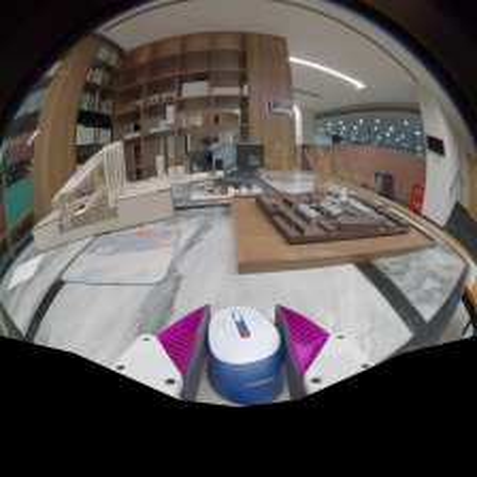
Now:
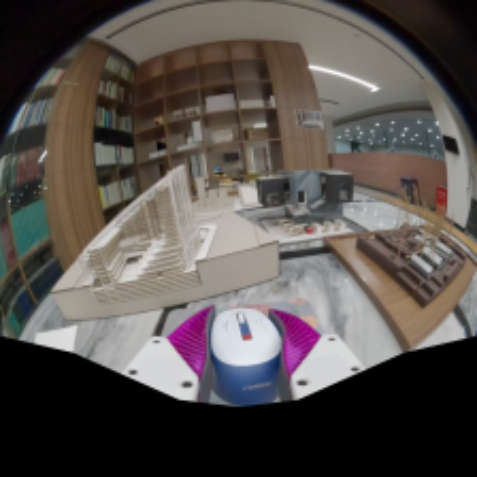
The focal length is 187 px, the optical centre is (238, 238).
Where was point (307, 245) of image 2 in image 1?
[215, 202]
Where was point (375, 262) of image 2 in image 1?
[262, 212]
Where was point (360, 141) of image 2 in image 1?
[343, 136]
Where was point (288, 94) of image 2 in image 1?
[262, 83]
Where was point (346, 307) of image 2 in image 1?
[207, 234]
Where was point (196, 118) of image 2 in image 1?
[171, 102]
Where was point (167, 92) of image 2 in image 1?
[148, 78]
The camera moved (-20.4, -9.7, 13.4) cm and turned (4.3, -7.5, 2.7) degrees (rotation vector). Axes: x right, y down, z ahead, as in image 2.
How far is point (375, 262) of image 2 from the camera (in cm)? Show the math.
Match in image 1: (262, 212)
Lens distortion: too large to triangulate
Depth by eye ≈ 35.6 cm
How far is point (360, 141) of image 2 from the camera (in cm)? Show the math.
Match in image 1: (343, 136)
Lens distortion: too large to triangulate
Depth by eye ≈ 531.7 cm
